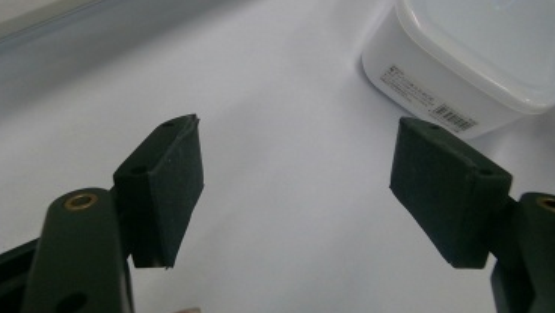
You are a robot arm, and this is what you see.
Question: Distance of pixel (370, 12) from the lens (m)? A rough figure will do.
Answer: approximately 0.27 meters

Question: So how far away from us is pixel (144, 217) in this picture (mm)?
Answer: approximately 77 millimeters

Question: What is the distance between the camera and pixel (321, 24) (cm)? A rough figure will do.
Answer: approximately 25 centimeters

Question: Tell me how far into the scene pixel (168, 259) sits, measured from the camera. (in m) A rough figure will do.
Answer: approximately 0.08 meters

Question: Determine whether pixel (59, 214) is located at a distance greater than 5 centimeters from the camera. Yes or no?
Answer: yes

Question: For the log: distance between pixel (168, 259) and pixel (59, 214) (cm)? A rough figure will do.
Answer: approximately 3 centimeters

